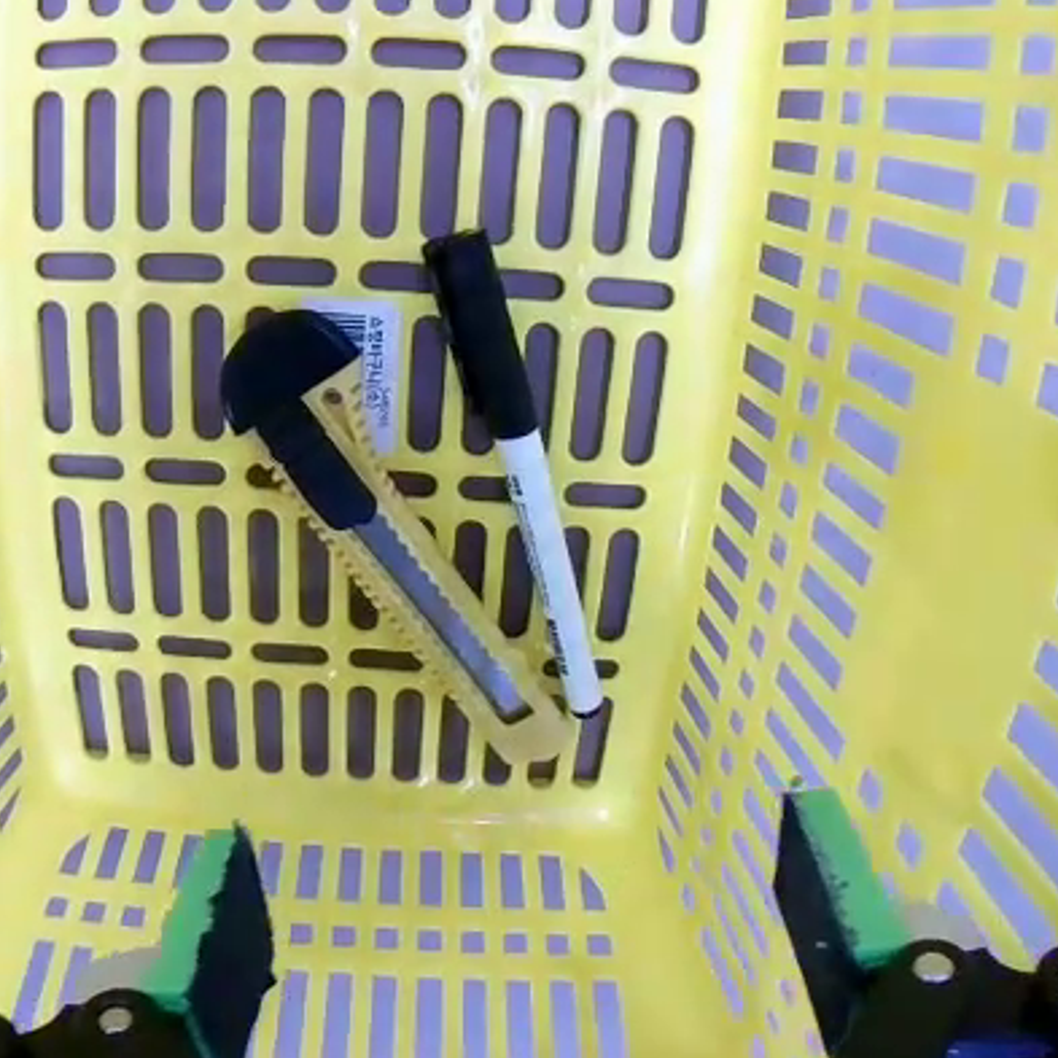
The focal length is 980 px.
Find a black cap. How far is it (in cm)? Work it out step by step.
Position in the image: (459, 259)
Edge pixels: (452, 234), (512, 438)
Apparent size = √((512 − 452)² + (438 − 234)²) = 213 px
True size ≈ 5.0 cm
Distance from the camera = focal length × true size / apparent size = 980 × 5.0 / 213 = 23.0 cm
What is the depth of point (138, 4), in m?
0.198
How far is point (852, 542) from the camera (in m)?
0.178
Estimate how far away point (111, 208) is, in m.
0.221
